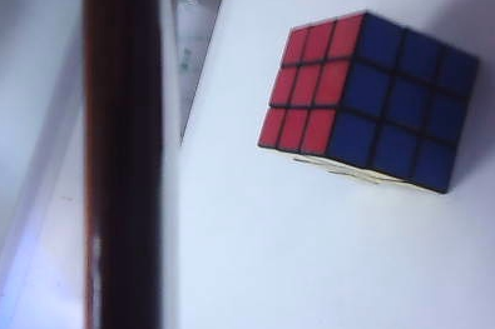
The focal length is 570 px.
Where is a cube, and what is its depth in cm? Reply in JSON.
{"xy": [372, 95], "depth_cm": 21.1}
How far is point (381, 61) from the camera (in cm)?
21.3
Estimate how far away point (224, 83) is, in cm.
48.3
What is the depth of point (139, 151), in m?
0.072
